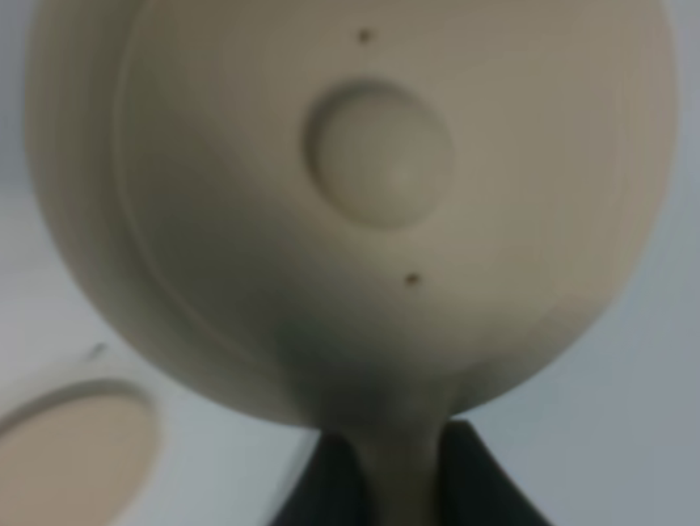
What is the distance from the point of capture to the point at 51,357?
28.6 cm

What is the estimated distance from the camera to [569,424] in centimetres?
44.6

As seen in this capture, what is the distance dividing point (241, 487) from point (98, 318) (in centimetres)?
22.8

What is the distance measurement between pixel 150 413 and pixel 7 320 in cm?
11.3

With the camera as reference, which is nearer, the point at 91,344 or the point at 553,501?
the point at 91,344

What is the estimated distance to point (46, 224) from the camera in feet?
0.81

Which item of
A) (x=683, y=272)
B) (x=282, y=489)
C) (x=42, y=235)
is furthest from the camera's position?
(x=282, y=489)

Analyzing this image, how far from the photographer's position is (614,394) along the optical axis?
1.400 ft

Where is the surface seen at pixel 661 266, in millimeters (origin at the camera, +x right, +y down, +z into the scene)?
(156, 2, 396)

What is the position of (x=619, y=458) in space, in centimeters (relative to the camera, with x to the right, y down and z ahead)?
(14.8, 10.7, 43.5)

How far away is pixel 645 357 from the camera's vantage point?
0.41 m

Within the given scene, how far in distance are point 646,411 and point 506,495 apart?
1.172 ft

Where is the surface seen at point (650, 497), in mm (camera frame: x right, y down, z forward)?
(165, 128, 435)

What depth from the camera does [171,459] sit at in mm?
401

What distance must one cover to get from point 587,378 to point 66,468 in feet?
0.88

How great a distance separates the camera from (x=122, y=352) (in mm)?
315

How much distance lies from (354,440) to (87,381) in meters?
0.22

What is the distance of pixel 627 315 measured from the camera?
411 millimetres

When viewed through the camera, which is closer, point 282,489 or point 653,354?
point 653,354

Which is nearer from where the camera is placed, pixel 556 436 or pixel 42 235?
pixel 42 235

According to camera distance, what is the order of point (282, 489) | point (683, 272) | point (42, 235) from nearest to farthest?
point (42, 235), point (683, 272), point (282, 489)

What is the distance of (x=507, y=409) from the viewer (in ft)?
1.52

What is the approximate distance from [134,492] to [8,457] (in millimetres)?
109
